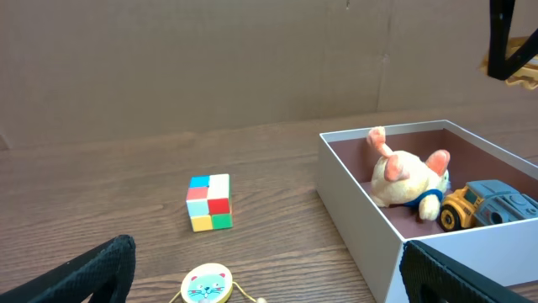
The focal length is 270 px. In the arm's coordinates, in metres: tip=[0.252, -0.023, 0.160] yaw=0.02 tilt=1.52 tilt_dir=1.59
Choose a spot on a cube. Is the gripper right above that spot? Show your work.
Cube: at (208, 193)
Going straight down, the gripper lands: below the picture
Offset right in the picture ~ -0.075 m
Offset up in the picture ~ 0.194 m
Picture right, in the arm's axes = (cos(yaw), sin(yaw)) = (cos(0.02), sin(0.02)) = (1.000, 0.020)
Picture up, in the arm's axes = (-sin(yaw), cos(yaw)) = (-0.020, 1.000)
Move = offset right * picture right + offset up * picture up = -0.075 * (1.000, 0.020) + 0.194 * (-0.020, 1.000) = (-0.079, 0.193) m
Target = tip + move = (0.252, -0.023) + (-0.079, 0.193) = (0.173, 0.170) m
Length of the move = sqrt((-0.079)**2 + 0.193**2) = 0.209 m
Lined up (within 0.02 m)? 0.209 >= 0.02, so no
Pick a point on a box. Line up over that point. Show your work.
Box: at (496, 248)
Going straight down, the gripper lands: below the picture
Offset right in the picture ~ 0.184 m
Offset up in the picture ~ 0.089 m
Picture right, in the arm's axes = (cos(yaw), sin(yaw)) = (cos(0.02), sin(0.02)) = (1.000, 0.020)
Picture up, in the arm's axes = (-sin(yaw), cos(yaw)) = (-0.020, 1.000)
Move = offset right * picture right + offset up * picture up = 0.184 * (1.000, 0.020) + 0.089 * (-0.020, 1.000) = (0.182, 0.093) m
Target = tip + move = (0.252, -0.023) + (0.182, 0.093) = (0.434, 0.070) m
Length of the move = sqrt(0.182**2 + 0.093**2) = 0.204 m
Lined up before moving (within 0.02 m)? 0.204 >= 0.02, so no
